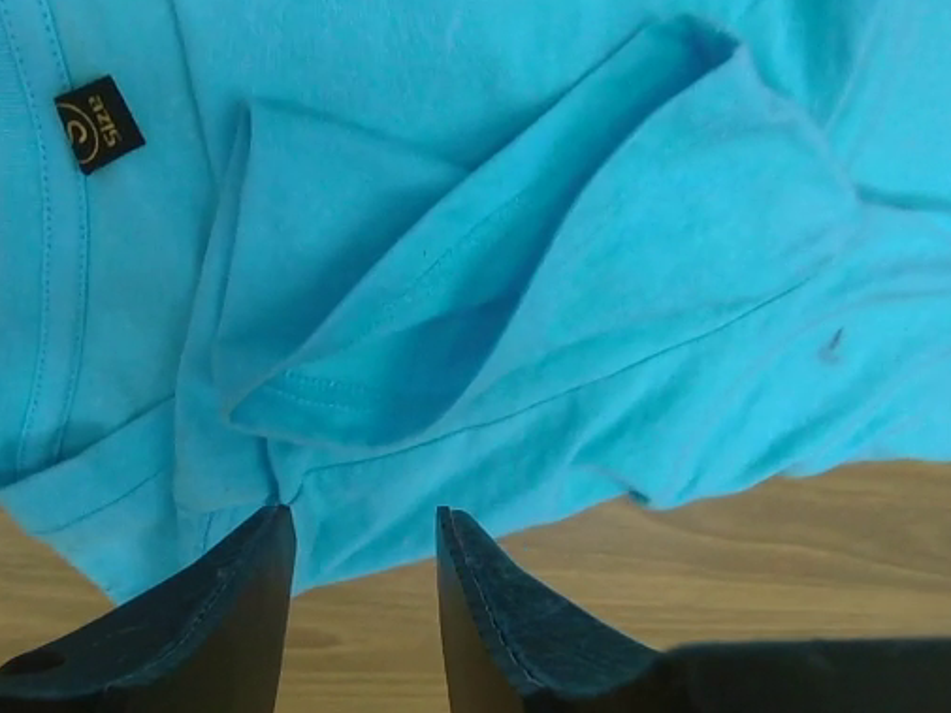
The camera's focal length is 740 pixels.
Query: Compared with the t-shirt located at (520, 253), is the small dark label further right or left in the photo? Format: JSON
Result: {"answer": "left"}
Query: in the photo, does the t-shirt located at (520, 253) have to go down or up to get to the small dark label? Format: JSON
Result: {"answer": "up"}
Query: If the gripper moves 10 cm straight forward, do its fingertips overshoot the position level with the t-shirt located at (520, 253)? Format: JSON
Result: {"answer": true}
